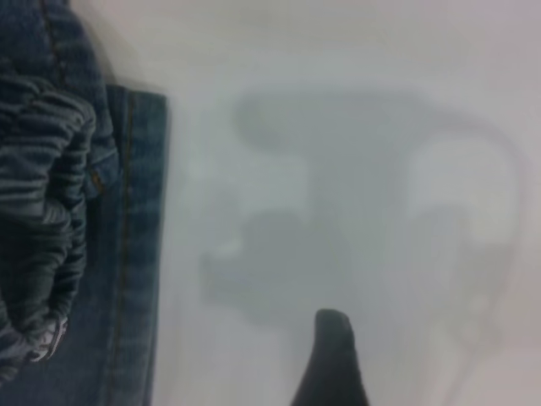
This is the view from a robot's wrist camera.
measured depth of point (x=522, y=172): 11.5 in.
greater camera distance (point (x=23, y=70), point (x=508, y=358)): Point (x=508, y=358).
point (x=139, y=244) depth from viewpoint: 10.4 in.
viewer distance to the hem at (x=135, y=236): 10.4 in.
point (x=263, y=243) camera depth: 10.8 in.
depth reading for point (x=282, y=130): 10.9 in.
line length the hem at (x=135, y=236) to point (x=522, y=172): 8.5 in.
